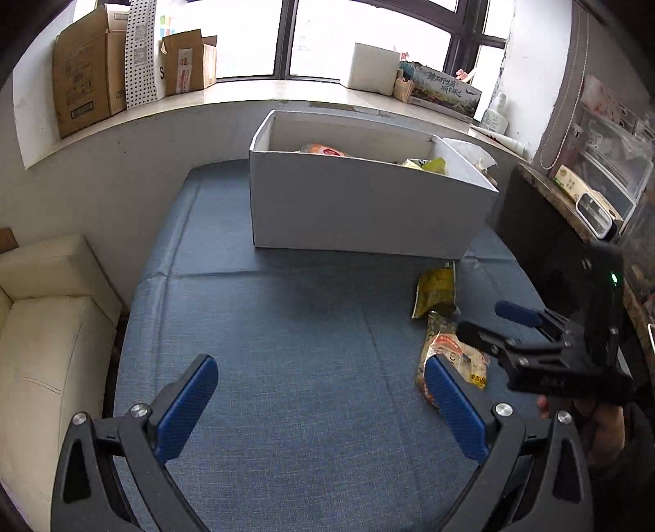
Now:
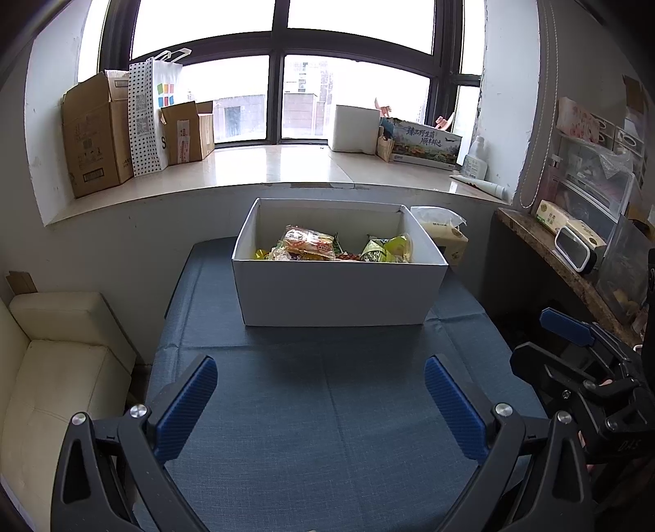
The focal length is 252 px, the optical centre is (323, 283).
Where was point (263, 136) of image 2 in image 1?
[270, 72]
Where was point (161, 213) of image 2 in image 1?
[155, 134]
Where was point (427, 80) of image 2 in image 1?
[448, 35]
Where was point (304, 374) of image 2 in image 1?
[334, 306]
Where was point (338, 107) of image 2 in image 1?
[357, 44]
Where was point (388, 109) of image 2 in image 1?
[406, 55]
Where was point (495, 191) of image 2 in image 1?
[516, 147]
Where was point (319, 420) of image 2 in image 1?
[358, 367]
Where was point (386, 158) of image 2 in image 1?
[404, 99]
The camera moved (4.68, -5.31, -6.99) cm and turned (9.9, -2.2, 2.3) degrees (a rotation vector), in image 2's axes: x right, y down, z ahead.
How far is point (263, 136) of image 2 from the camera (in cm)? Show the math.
Match in image 1: (270, 72)
Lens distortion: too large to triangulate
Depth ≈ 90.0 cm
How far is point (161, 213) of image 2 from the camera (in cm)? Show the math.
Match in image 1: (155, 134)
Lens distortion: too large to triangulate
Depth ≈ 47.2 cm
